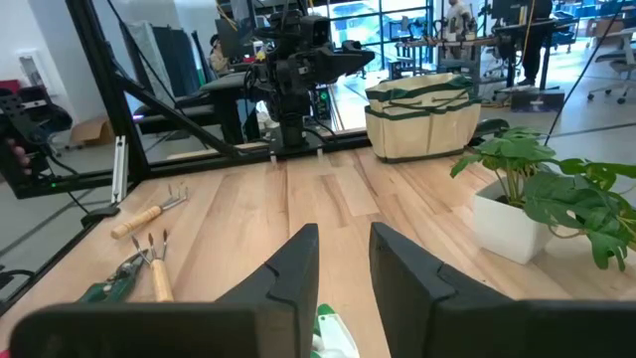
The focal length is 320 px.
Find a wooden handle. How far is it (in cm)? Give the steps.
Location: (126, 228)
Edge pixels: (111, 236), (159, 208)
Span in the image = √((159 − 111)² + (236 − 208)²) = 56 px
Physical span ≈ 9.1 cm
Distance from the camera = focal length × physical span / span in the image = 320 × 9.1 / 56 = 52.0 cm
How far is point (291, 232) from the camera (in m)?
0.456
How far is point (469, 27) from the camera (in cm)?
427.6
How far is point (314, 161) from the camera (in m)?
0.712
